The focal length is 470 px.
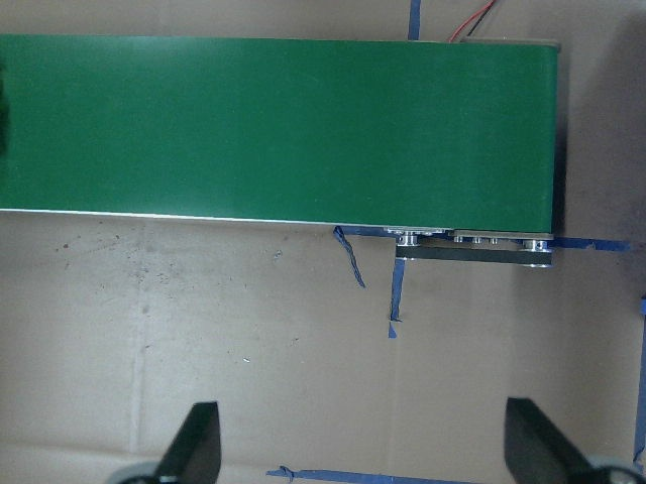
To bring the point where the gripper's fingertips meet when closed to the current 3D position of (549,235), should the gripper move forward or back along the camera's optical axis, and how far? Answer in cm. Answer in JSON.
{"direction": "forward", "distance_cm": 21.2}

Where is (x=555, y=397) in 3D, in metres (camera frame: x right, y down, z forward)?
(0.219, 0.148, 0.445)

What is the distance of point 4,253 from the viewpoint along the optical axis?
471 millimetres

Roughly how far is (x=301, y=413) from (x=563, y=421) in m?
0.250

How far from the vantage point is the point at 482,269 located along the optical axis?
17.64 inches

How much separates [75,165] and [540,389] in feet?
1.524

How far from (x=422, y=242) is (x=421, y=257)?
1.3cm

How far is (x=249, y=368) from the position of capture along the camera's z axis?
0.460 metres

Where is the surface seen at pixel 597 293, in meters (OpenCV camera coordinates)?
(0.257, 0.049, 0.443)

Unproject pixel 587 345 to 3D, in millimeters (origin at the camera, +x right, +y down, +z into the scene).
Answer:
(249, 98, 443)

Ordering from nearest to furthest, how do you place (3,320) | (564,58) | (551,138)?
1. (551,138)
2. (564,58)
3. (3,320)

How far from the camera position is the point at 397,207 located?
379mm

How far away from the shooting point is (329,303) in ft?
1.495

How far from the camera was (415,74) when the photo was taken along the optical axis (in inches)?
14.93

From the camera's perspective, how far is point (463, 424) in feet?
1.476

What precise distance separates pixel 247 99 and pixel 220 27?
0.410ft

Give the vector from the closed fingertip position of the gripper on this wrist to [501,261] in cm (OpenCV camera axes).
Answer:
(13.0, -4.2, 21.9)

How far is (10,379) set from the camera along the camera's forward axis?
18.57 inches

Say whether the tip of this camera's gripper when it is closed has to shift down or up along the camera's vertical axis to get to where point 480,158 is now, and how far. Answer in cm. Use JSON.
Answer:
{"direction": "up", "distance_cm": 12.5}

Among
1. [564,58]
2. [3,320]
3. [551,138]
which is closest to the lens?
[551,138]

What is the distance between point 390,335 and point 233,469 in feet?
0.666

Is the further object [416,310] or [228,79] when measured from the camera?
[416,310]

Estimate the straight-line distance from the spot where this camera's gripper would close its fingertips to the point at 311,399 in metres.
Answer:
0.313

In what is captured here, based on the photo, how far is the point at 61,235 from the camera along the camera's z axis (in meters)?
0.468

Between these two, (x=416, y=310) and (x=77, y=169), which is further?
(x=416, y=310)

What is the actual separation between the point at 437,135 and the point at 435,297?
6.21 inches
